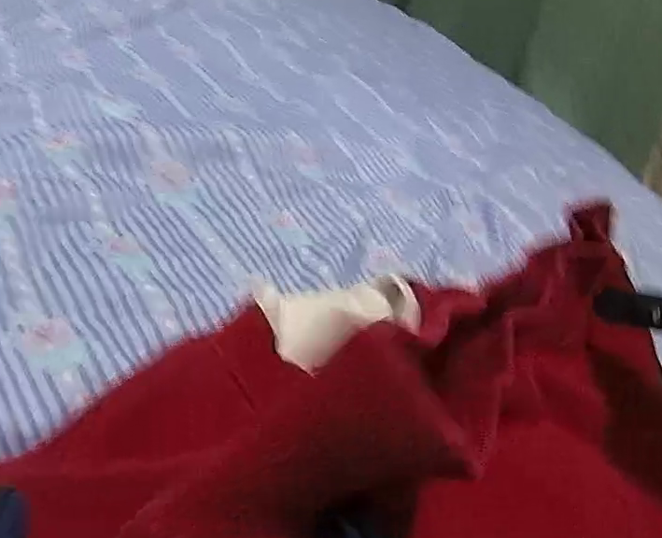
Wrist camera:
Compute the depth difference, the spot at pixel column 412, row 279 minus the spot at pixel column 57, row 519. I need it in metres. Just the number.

0.180

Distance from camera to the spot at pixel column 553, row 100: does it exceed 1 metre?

Yes

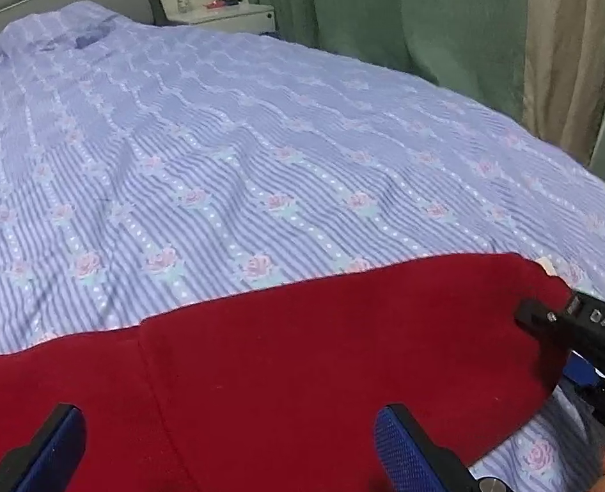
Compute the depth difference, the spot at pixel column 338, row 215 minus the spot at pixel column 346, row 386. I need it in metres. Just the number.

0.107

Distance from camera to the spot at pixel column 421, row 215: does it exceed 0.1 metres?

Yes

